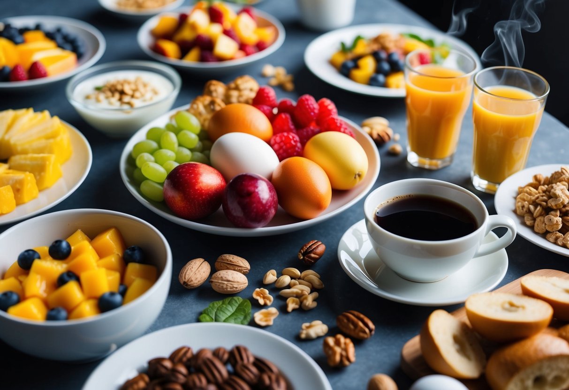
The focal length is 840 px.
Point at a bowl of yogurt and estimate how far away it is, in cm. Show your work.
Location: (123, 95)
Edge pixels: (70, 102), (180, 85)
Size in the image = √((180 − 70)² + (102 − 85)²) = 111 px
Actual size ≈ 13.0 cm
Distance = focal length × actual size / size in the image = 840 × 13.0 / 111 = 98.4 cm
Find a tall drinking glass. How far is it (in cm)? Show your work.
Location: (504, 122)
Edge pixels: (489, 192), (517, 67)
Size in the image = √((517 − 489)² + (192 − 67)²) = 128 px
Actual size ≈ 12.9 cm
Distance = focal length × actual size / size in the image = 840 × 12.9 / 128 = 84.7 cm
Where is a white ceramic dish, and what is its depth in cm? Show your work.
Location: (279, 219)
Edge pixels: (127, 187), (363, 194)
Size in the image = √((363 − 127)² + (194 − 187)²) = 236 px
Actual size ≈ 22.5 cm
Distance = focal length × actual size / size in the image = 840 × 22.5 / 236 = 80.1 cm
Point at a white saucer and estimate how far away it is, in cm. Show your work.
Location: (415, 291)
Edge pixels: (340, 262), (497, 284)
Size in the image = √((497 − 340)² + (284 − 262)²) = 159 px
Actual size ≈ 13.6 cm
Distance = focal length × actual size / size in the image = 840 × 13.6 / 159 = 71.8 cm
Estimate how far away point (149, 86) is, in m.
0.998
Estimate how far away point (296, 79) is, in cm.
108.7
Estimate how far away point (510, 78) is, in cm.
85.9
